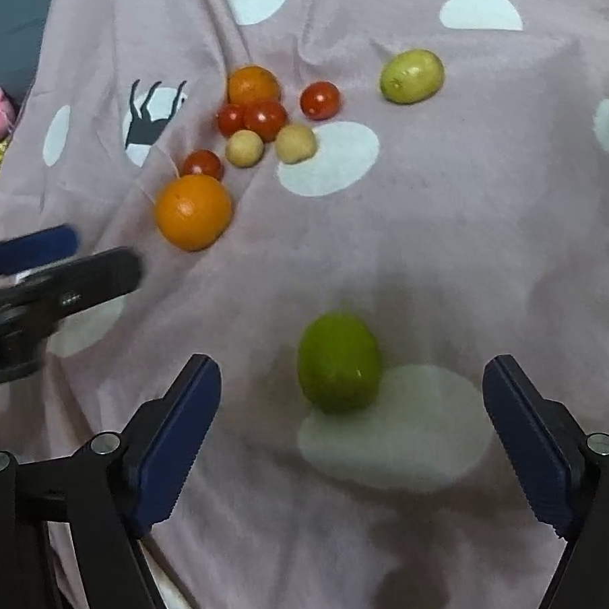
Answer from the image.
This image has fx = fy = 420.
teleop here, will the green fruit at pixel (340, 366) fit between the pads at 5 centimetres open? yes
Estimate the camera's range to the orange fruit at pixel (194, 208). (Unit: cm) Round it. roughly 22 centimetres
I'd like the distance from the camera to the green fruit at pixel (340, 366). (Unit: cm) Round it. roughly 15 centimetres
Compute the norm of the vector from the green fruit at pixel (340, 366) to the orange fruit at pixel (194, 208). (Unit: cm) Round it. roughly 13 centimetres
